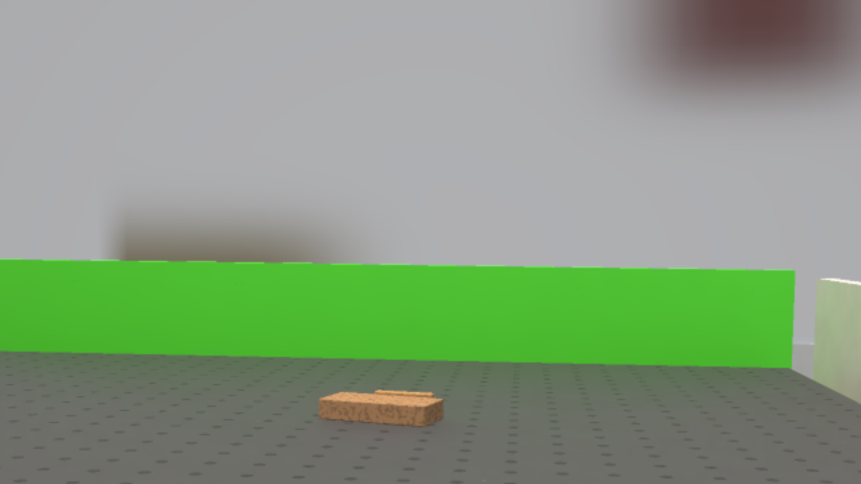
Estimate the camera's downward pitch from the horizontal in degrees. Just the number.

0

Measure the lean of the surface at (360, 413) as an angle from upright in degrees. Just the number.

0

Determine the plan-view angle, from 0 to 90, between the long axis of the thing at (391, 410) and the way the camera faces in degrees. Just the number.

69

